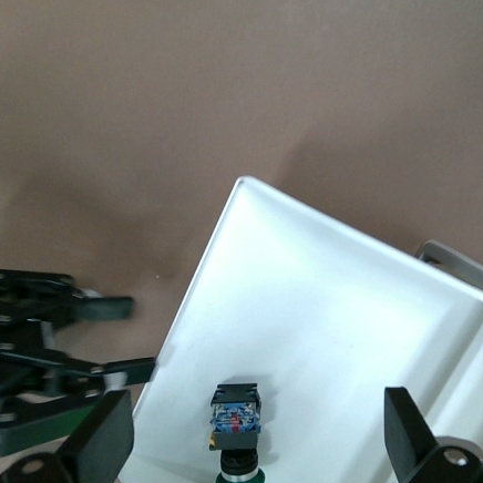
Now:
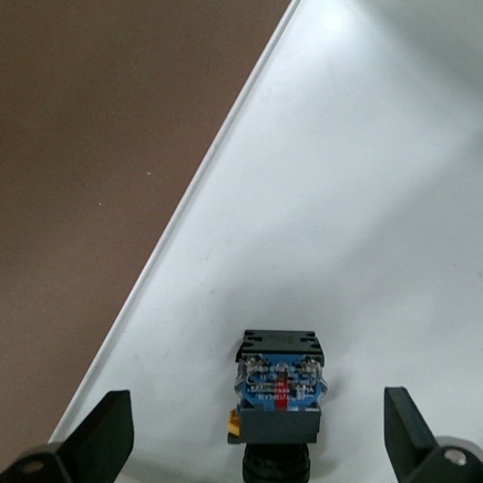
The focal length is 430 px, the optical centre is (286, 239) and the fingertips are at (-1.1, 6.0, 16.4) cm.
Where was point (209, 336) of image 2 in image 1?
[197, 390]
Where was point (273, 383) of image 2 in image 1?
[230, 418]
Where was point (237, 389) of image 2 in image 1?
[211, 422]
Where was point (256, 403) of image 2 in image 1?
[222, 429]
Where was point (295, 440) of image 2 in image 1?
[246, 446]
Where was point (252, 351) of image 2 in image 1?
[217, 402]
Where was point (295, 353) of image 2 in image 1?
[240, 402]
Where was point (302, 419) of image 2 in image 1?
[248, 435]
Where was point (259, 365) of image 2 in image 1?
[222, 409]
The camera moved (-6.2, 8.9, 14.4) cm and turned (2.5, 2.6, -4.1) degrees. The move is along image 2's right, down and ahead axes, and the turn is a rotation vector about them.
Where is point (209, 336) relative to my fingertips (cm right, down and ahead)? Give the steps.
In image 1: (197, 390)
Lens distortion: small
With the camera's turn undone = (197, 390) rotated by (-2.5, -2.6, 4.1) degrees = (163, 406)
Disparity in y = 406 - 336 = 70 px
Pixels from centre = 406 - 239 = 167 px
Depth = (focal length · move down - pixels from centre · move ahead) / disparity = (430 · 8.9 - 167 · 14.4) / 70 = (3827 - 2404.8) / 70 = 1422.2 / 70 = 20.3 cm
Right of the camera = (x - centre x) · depth / focal length = (209 - 286) · 20.3 / 430 = -3.6 cm
Down from the camera = (y - centre y) · depth / focal length = (336 - 239) · 20.3 / 430 = 4.6 cm
From the fingertips = (right, down, depth) - fingertips = (-3.6, 4.6, 20.3) - (-1.1, 6.0, 16.4) = (-2.5, -1.4, 3.9) cm
Is that point where the fingertips would close? no
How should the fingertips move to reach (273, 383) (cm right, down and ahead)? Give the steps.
In image 1: (230, 418)
Lens distortion: small
With the camera's turn undone = (230, 418) rotated by (-2.5, -2.6, 4.1) degrees = (195, 437)
Disparity in x = 195 - 273 = -78 px
Pixels from centre = 195 - 286 = -91 px
Depth = (focal length · move right - pixels from centre · move ahead) / disparity = (430 · (-6.2) - (-91) · 14.4) / (-78) = (-2666 - (-1310.4)) / (-78) = -1355.6 / (-78) = 17.4 cm
Right of the camera = (x - centre x) · depth / focal length = (273 - 286) · 17.4 / 430 = -0.5 cm
Down from the camera = (y - centre y) · depth / focal length = (383 - 239) · 17.4 / 430 = 5.8 cm
From the fingertips = (right, down, depth) - fingertips = (-0.5, 5.8, 17.4) - (-1.1, 6.0, 16.4) = (0.6, -0.2, 1.0) cm
Is that point where the fingertips would close? maybe
